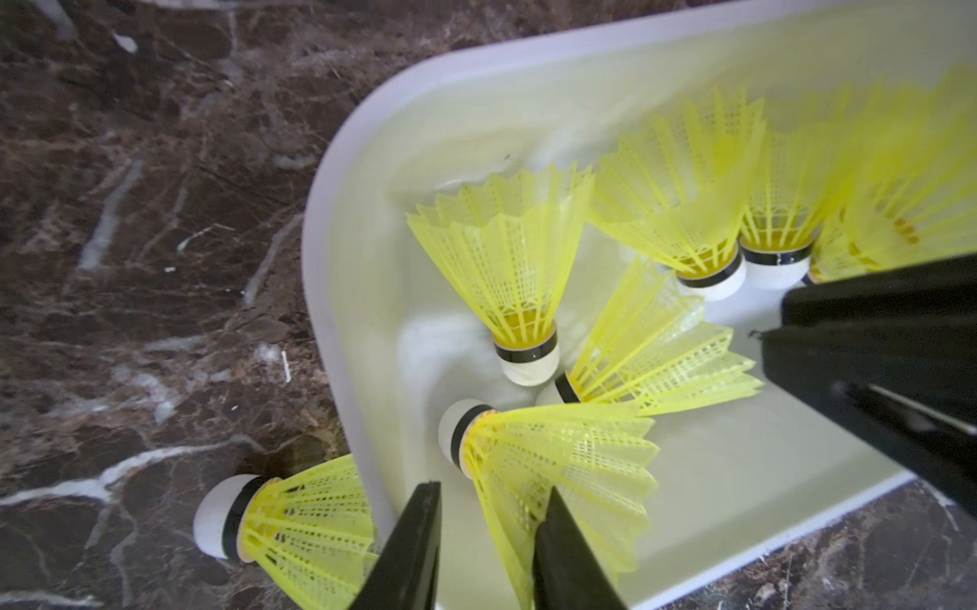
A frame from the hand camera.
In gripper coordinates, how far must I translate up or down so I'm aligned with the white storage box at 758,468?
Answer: down: 34mm
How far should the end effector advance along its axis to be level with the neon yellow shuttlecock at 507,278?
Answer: 42mm
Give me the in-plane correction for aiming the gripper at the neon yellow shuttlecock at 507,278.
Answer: right: 8mm, then up: 44mm
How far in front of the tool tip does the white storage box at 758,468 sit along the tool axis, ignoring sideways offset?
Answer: 36mm
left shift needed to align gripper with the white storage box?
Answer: no
